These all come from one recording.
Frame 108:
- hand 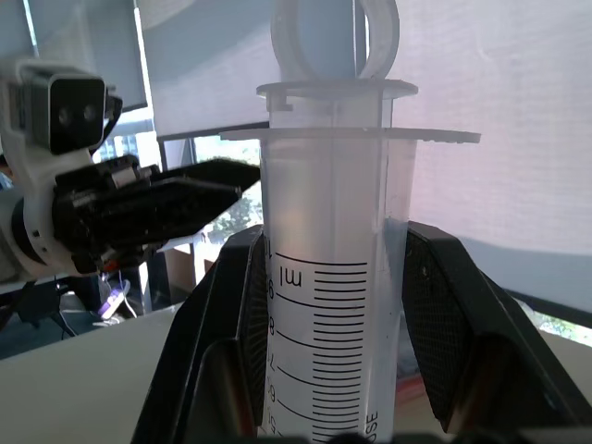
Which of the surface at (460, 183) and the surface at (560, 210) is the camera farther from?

The surface at (460, 183)

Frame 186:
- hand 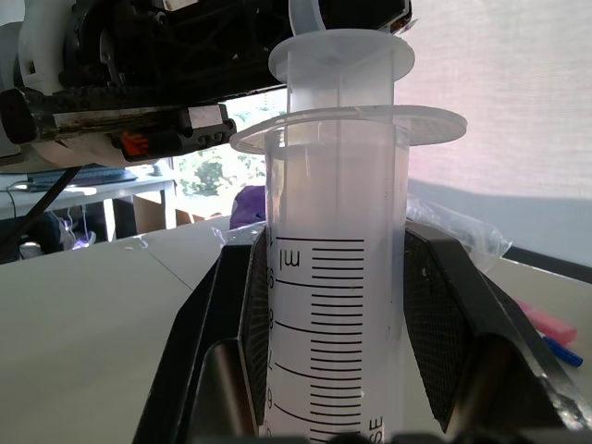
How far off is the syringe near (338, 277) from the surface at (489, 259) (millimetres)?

Roughly 424 mm

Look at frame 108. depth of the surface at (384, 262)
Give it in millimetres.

Roughly 84 mm

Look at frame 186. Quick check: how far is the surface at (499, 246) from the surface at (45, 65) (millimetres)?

Roughly 469 mm

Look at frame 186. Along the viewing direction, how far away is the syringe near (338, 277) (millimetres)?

Roughly 82 mm

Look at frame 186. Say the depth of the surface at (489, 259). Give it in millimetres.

Roughly 438 mm

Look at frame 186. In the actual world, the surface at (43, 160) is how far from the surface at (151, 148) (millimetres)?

Roughly 62 mm

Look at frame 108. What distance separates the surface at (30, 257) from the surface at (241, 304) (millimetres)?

Roughly 207 mm

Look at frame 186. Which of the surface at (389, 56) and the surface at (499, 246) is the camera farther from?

The surface at (499, 246)

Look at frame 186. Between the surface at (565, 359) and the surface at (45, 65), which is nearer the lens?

The surface at (45, 65)

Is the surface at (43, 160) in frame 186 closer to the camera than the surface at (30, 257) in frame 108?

Yes

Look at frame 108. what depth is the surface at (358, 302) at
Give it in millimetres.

Roughly 84 mm

